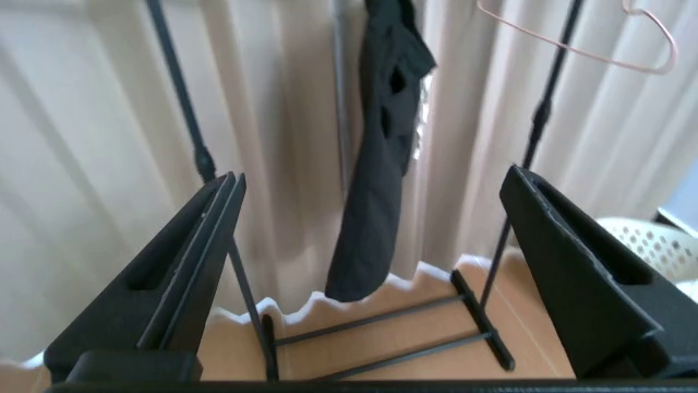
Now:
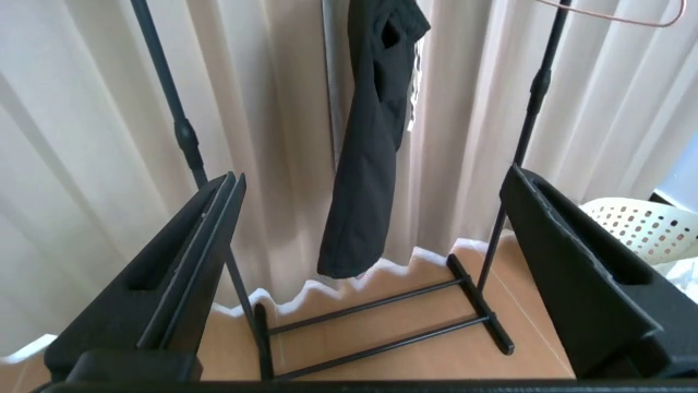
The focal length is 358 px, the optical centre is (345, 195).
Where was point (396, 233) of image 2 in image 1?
[402, 247]
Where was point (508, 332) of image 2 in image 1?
[509, 348]
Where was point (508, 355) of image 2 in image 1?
[509, 371]
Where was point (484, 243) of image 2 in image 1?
[488, 260]
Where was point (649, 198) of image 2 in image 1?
[654, 218]
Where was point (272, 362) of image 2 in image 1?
[278, 374]
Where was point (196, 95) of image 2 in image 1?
[214, 119]
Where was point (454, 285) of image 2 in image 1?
[457, 300]
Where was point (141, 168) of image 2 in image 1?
[159, 186]
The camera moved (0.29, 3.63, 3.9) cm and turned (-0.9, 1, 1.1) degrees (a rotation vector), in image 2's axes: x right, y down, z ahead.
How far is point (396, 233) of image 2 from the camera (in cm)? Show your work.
Match in image 1: (402, 247)
Lens distortion: small
Without the rotation = (402, 247) rotated by (0.9, -1, -1.1) degrees = (396, 240)
Parallax in y = 240 - 233 = 7 px, too small to triangulate
Depth ~ 127.4 cm
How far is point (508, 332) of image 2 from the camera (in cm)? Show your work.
Match in image 1: (509, 348)
Lens distortion: small
Without the rotation = (509, 348) rotated by (0.9, -1, -1.1) degrees = (503, 337)
Parallax in x = 503 - 508 = -5 px, too small to triangulate
Depth ~ 118.4 cm
